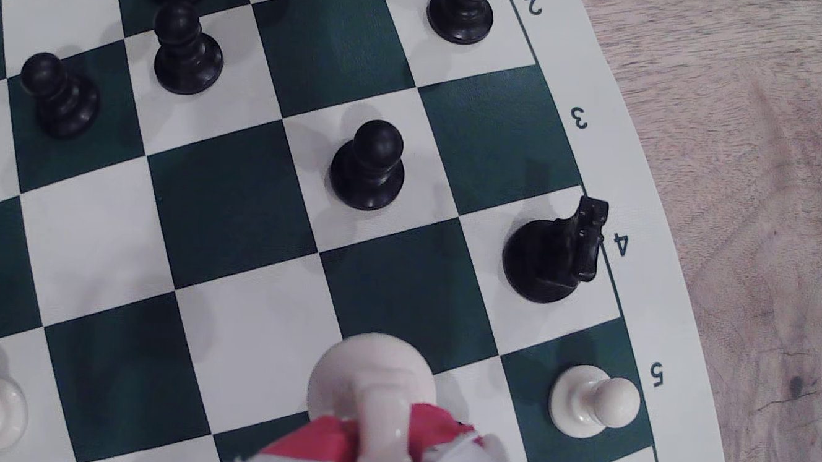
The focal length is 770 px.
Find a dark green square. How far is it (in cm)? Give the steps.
Position in the image: (403, 274)
Opposite edges: (339, 323), (478, 285)
Span in pixels = √((478 - 339)² + (323 - 285)²) = 144 px
True span ≈ 3.7 cm
Distance from the camera = focal length · true span / span in pixels = 770 · 3.7 / 144 = 19.8 cm
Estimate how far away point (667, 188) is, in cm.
20.0
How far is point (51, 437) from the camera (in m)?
0.18
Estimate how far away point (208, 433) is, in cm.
18.3
